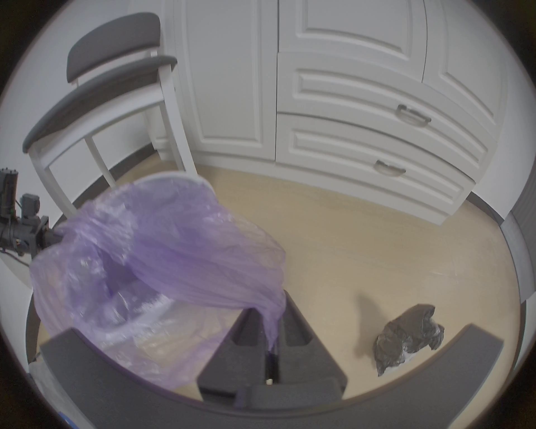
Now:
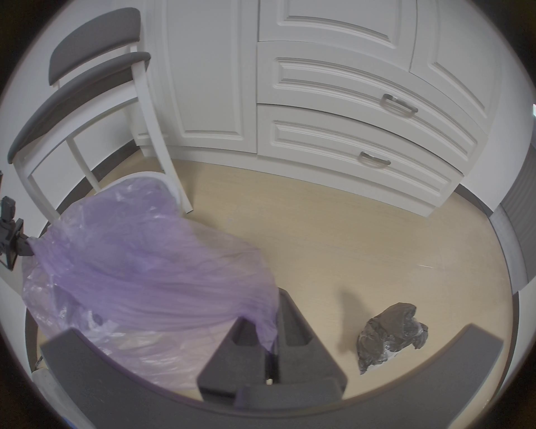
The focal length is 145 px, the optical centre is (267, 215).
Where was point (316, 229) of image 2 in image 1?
[334, 235]
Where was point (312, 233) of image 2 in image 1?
[330, 239]
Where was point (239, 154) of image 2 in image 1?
[257, 161]
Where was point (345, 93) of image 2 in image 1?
[362, 103]
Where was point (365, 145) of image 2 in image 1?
[380, 154]
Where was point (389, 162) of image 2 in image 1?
[404, 171]
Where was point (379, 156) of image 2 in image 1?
[394, 164]
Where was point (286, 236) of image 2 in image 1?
[304, 241]
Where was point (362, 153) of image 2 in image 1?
[378, 162]
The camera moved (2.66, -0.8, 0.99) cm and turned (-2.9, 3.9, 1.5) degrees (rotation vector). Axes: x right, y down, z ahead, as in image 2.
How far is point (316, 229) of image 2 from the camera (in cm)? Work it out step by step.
Match in image 1: (334, 235)
Lens distortion: small
With the camera's turn undone = (334, 235) rotated by (2.9, -3.9, -1.5) degrees = (322, 226)
Shift in x = 322 - 316 = 6 px, too small to triangulate
Depth by eye ~ 40.6 cm
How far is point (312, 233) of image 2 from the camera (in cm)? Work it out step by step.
Match in image 1: (330, 239)
Lens distortion: small
With the camera's turn undone = (330, 239) rotated by (2.9, -3.9, -1.5) degrees = (319, 230)
Shift in x = 319 - 312 = 7 px, too small to triangulate
Depth by eye ~ 39.6 cm
